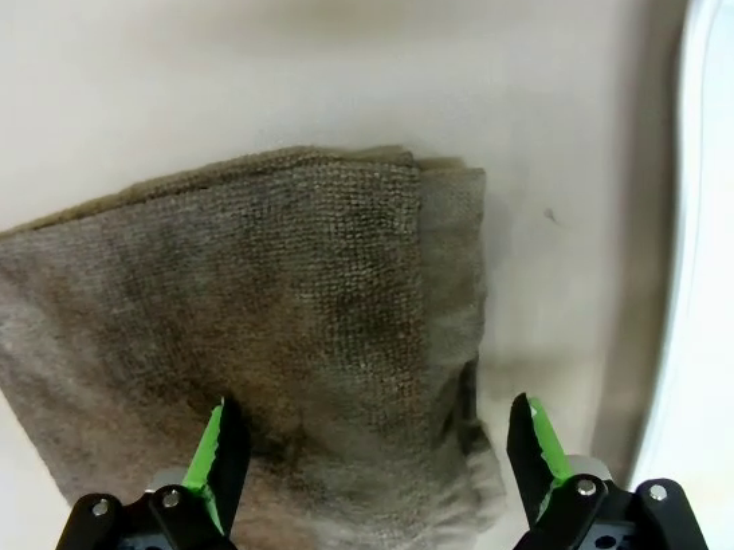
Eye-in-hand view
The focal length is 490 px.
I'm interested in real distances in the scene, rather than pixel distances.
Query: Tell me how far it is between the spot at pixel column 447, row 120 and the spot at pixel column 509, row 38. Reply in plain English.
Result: The distance is about 2.7 cm.
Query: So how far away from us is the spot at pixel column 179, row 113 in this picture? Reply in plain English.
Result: 11.5 cm from the camera.
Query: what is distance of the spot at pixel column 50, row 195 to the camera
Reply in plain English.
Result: Looks like 12.0 cm.
